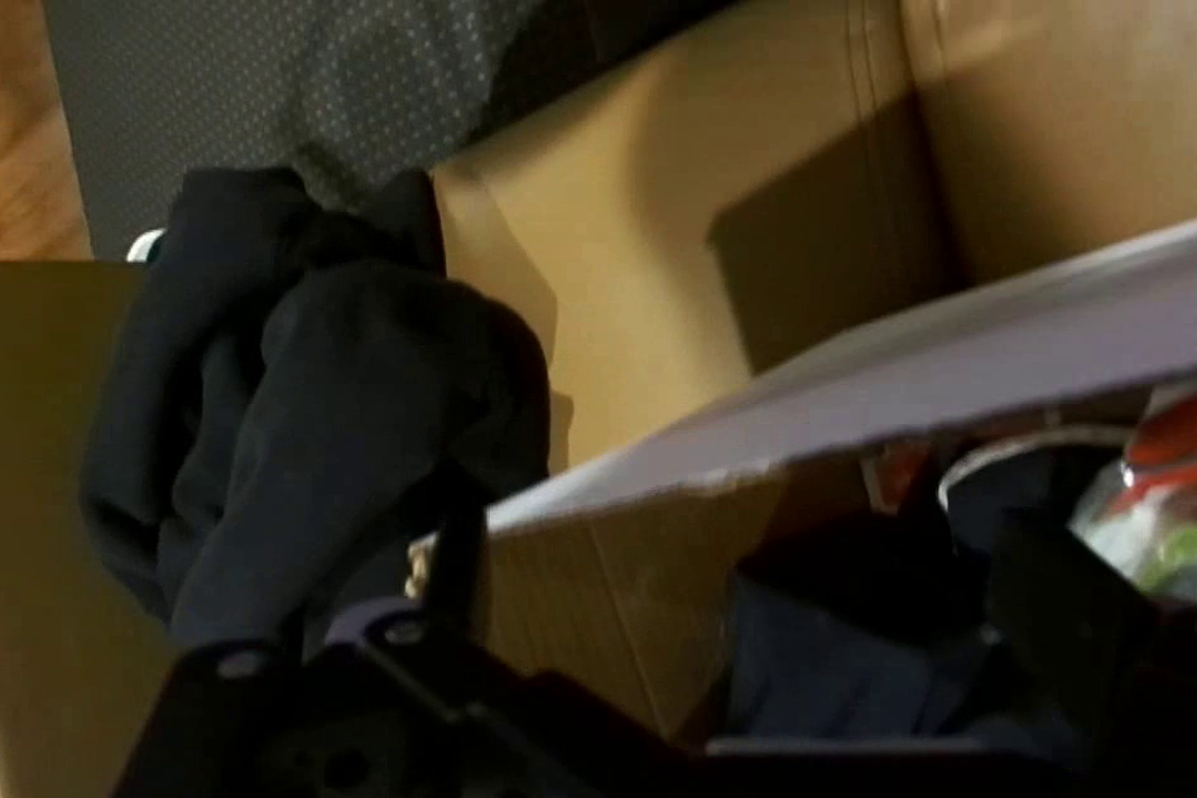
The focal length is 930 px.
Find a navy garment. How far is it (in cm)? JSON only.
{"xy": [322, 412], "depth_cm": 46.0}
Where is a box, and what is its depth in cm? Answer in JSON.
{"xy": [671, 532], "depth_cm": 34.0}
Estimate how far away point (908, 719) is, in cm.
28.5
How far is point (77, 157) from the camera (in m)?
1.886
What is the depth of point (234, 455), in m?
0.471
